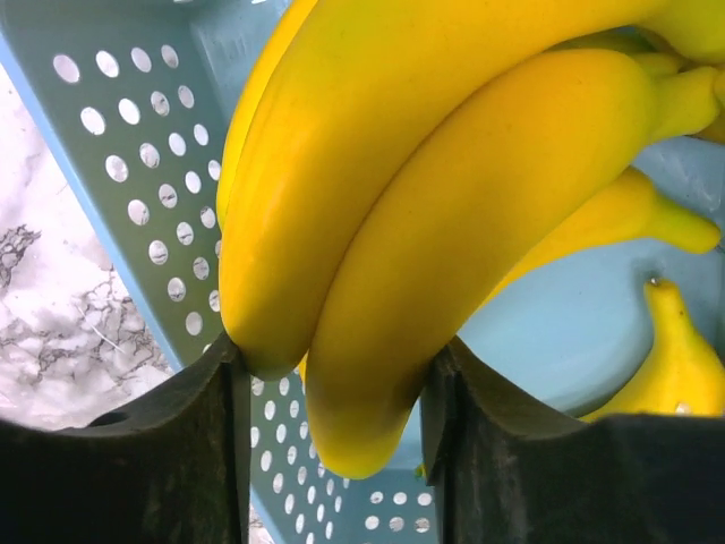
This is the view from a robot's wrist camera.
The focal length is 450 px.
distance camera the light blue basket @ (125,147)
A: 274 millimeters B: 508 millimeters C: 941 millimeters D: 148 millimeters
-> D: 148 millimeters
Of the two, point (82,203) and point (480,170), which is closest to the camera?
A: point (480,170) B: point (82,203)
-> A: point (480,170)
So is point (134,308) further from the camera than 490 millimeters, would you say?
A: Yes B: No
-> B: No
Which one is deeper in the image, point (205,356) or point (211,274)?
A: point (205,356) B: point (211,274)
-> B: point (211,274)
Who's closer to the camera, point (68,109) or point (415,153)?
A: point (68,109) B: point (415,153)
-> B: point (415,153)
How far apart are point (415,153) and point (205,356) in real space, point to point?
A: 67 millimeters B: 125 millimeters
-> A: 67 millimeters
